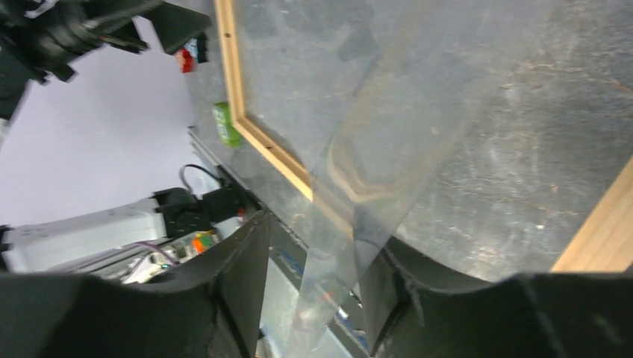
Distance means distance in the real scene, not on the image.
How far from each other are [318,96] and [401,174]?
0.113 metres

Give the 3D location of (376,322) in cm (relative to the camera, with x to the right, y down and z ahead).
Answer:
(1.8, 4.1, 9.2)

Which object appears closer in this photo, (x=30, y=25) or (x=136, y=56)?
(x=30, y=25)

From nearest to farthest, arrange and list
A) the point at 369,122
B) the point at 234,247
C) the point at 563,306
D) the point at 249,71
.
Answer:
the point at 563,306 → the point at 234,247 → the point at 369,122 → the point at 249,71

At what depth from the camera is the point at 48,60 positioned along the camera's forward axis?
0.378 m

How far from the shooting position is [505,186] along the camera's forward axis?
7.04 inches

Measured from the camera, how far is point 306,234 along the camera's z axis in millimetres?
430

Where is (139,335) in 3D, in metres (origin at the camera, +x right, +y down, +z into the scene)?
(-0.024, 0.021, 0.044)

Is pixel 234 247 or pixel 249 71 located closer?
pixel 234 247

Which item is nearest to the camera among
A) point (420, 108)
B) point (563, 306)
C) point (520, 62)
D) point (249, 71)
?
point (563, 306)

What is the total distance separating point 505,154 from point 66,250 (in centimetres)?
55.2

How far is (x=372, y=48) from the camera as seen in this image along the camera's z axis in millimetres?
227

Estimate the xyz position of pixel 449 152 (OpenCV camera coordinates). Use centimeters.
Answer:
(8.5, -1.7, 20.2)

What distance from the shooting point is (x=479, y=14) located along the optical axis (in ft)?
0.526

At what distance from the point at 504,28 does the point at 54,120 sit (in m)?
0.817

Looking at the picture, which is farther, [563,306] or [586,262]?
[586,262]

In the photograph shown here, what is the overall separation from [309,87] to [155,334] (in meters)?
0.283

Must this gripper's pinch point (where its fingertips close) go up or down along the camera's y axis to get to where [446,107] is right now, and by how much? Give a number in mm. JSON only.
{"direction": "up", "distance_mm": 60}

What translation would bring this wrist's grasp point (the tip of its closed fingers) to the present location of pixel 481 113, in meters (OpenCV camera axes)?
(0.094, -0.053, 0.027)

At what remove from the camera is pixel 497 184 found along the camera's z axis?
183 millimetres

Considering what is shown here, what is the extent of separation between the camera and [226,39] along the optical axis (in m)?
0.407

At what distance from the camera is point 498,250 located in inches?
7.73

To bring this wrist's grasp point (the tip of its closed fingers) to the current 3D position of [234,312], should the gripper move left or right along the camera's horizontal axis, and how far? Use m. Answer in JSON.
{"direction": "left", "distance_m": 0.018}

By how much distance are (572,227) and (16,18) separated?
53.3 cm

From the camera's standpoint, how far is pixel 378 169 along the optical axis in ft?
0.850

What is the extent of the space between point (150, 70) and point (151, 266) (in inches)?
20.80

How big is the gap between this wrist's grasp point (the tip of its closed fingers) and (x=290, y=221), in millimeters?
316
